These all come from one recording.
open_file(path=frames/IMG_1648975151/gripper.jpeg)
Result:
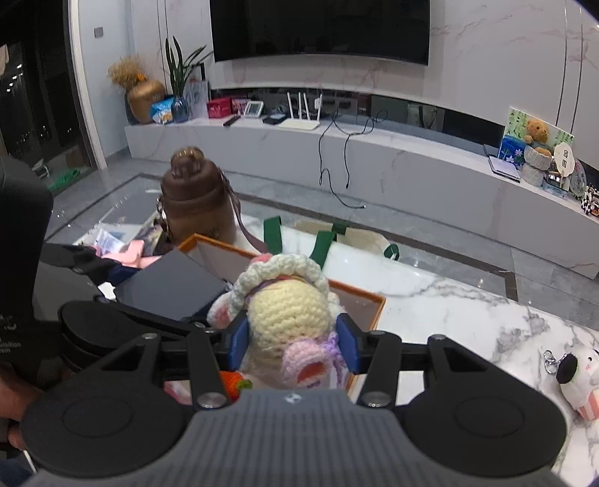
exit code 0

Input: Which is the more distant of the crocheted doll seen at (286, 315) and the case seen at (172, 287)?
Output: the case
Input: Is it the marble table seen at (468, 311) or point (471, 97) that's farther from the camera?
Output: point (471, 97)
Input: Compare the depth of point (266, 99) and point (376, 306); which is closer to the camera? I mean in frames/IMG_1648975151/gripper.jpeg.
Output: point (376, 306)
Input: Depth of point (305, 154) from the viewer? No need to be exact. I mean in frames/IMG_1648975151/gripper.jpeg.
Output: roughly 52 inches
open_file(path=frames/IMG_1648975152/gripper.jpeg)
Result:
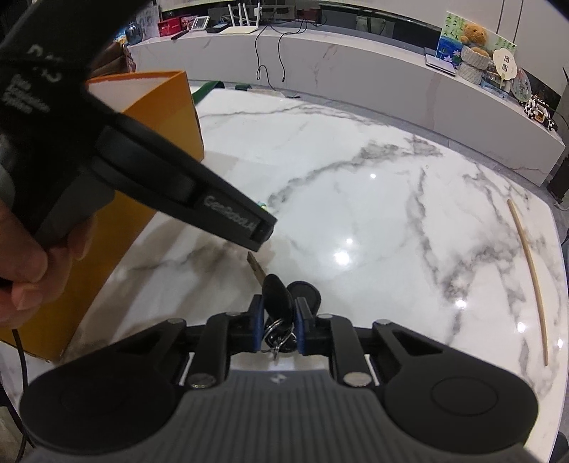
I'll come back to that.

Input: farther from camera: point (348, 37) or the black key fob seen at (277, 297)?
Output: point (348, 37)
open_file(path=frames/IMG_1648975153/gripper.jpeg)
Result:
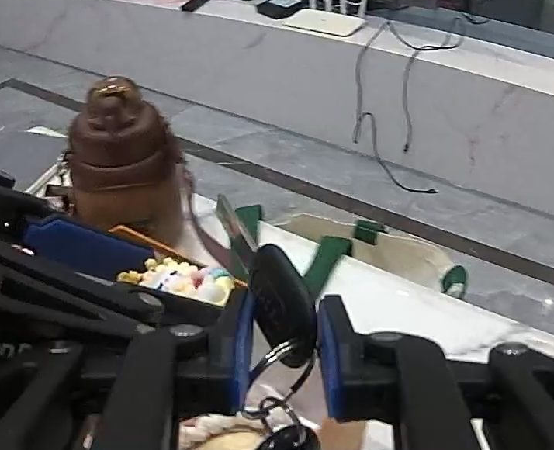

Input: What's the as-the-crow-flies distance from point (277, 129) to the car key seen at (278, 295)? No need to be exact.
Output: roughly 60 inches
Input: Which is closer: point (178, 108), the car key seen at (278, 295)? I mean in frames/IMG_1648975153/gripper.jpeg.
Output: the car key seen at (278, 295)
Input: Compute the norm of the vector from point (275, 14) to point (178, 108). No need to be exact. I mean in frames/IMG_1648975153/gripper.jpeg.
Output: roughly 17 inches
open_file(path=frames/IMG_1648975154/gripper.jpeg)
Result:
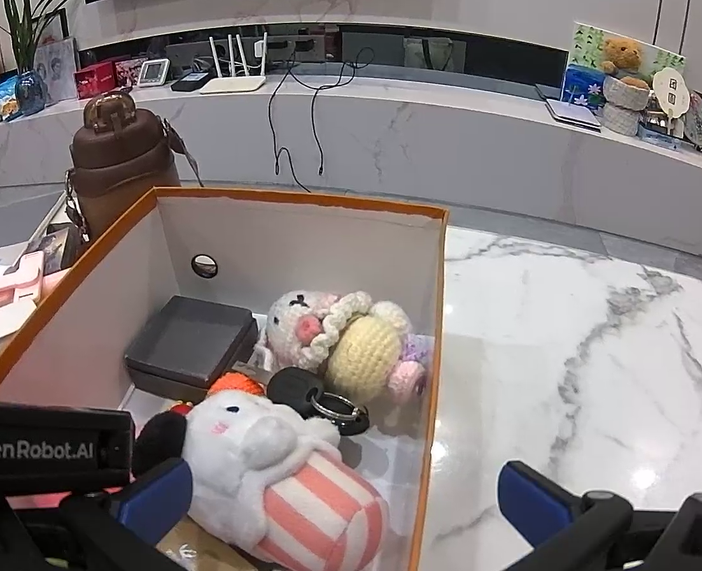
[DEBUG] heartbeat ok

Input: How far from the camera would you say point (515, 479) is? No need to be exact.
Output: roughly 5 inches
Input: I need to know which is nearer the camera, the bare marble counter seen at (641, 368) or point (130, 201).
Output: the bare marble counter seen at (641, 368)
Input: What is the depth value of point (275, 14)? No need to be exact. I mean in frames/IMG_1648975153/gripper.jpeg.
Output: roughly 60 inches
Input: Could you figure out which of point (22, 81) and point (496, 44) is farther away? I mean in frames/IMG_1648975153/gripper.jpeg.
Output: point (22, 81)
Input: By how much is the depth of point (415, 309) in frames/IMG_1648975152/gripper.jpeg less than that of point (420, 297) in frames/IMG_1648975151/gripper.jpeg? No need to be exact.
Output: 7 inches
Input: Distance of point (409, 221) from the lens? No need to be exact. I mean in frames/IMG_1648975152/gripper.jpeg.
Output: roughly 10 inches
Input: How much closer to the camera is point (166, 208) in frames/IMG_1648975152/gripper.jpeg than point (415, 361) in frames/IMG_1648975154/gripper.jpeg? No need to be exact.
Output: 8 inches
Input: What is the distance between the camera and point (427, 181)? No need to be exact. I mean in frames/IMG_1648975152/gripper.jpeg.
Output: roughly 11 inches
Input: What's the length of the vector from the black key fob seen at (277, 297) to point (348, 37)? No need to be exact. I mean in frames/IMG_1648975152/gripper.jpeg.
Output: roughly 55 inches
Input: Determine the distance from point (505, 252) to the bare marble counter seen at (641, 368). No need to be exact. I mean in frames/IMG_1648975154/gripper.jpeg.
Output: roughly 7 inches
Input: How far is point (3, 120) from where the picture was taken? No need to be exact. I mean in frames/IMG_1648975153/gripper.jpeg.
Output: roughly 68 inches
